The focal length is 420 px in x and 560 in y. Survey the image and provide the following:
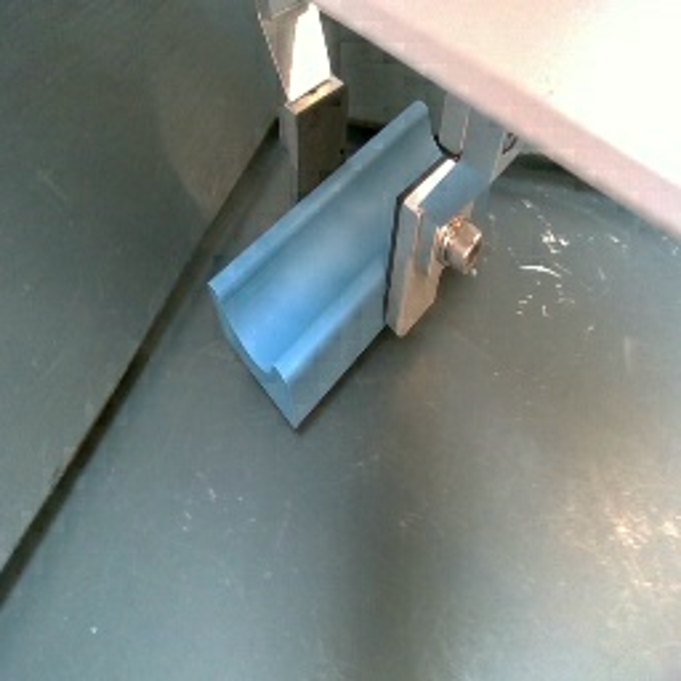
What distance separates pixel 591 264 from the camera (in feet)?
0.528

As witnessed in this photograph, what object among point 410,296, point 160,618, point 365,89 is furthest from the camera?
point 365,89

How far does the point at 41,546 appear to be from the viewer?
0.407 feet

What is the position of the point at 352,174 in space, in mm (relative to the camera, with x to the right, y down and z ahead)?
(7, -47, 155)

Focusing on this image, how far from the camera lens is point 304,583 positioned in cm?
11.5

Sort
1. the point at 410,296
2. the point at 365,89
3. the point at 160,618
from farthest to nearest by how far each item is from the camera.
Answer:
the point at 365,89 > the point at 410,296 > the point at 160,618

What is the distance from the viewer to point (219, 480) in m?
0.130

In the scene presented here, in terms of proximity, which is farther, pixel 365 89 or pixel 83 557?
pixel 365 89

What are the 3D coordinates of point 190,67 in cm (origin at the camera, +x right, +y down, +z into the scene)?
(-6.1, -8.9, 17.7)

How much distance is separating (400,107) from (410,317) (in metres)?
0.087

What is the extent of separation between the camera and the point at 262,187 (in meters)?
0.195

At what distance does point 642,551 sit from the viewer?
0.113 m

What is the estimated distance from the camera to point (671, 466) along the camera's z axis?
123 millimetres

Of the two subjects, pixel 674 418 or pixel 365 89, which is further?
pixel 365 89

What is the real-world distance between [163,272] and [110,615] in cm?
8.8

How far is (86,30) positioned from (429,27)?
0.461 ft

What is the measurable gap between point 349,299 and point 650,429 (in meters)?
0.099

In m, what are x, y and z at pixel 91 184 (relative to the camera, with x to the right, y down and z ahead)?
(-0.084, -0.042, 0.144)

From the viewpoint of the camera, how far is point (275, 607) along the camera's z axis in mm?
112

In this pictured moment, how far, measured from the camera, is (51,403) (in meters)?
0.127

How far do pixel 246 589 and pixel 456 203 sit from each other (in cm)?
10.1

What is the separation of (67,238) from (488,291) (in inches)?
5.87

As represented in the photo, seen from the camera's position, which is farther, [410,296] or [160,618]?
[410,296]
